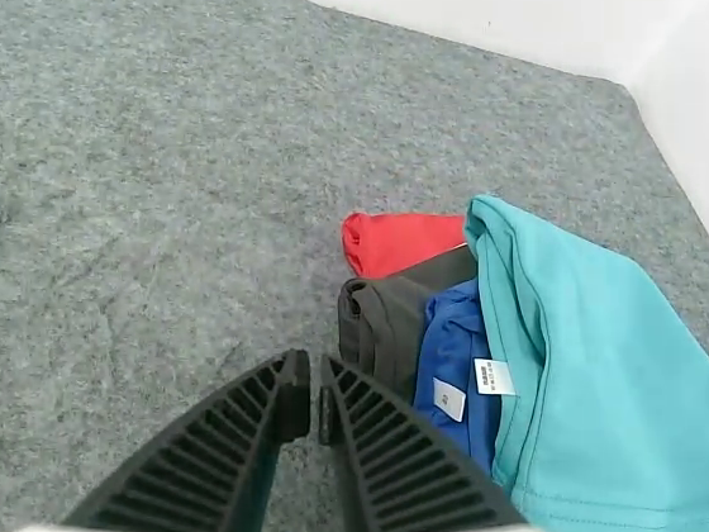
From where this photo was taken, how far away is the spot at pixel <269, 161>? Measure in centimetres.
Roughly 37.8 centimetres.

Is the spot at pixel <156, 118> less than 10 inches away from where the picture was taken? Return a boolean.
false

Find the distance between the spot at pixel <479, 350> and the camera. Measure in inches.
About 9.8 inches from the camera.

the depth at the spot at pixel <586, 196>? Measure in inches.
Around 18.8 inches.

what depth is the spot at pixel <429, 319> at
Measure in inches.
It's about 10.3 inches away.

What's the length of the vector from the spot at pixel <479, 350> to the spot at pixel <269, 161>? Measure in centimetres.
Estimated: 20.1 centimetres.

